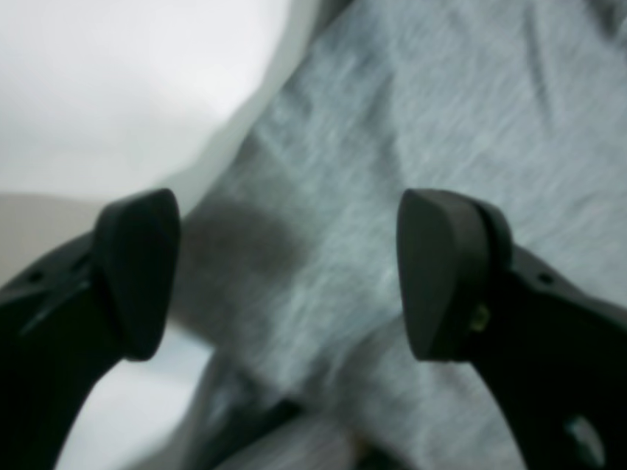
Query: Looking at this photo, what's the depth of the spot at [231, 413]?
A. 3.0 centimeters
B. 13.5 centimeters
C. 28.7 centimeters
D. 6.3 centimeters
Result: B.
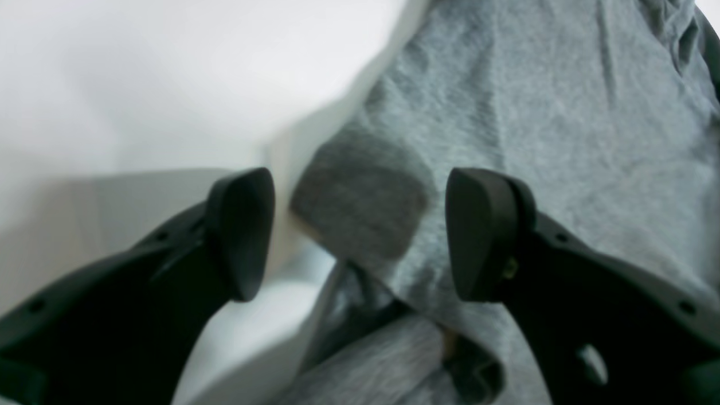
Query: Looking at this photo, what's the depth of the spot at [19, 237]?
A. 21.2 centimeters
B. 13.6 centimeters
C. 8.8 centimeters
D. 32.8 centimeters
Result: C.
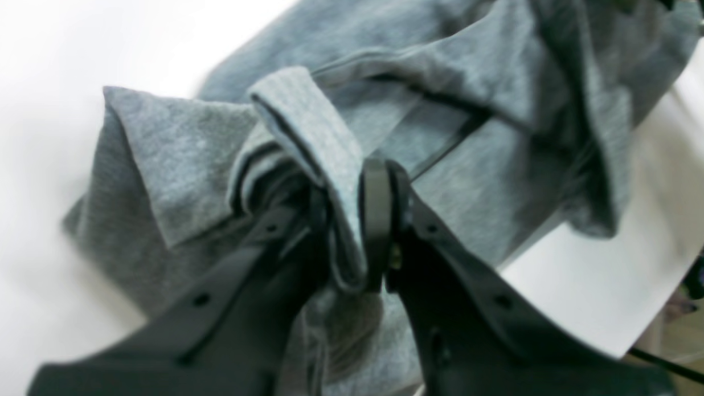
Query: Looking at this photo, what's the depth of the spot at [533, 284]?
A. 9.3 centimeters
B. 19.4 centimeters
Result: B.
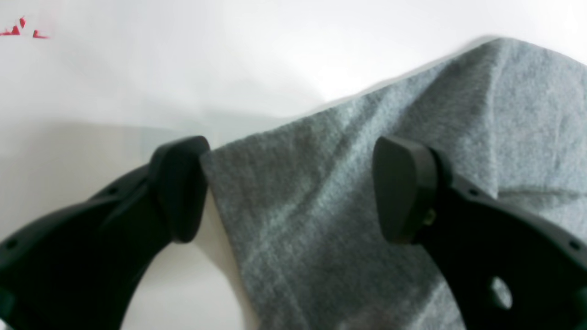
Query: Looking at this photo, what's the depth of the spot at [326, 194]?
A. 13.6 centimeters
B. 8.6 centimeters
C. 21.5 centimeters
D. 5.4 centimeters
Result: A.
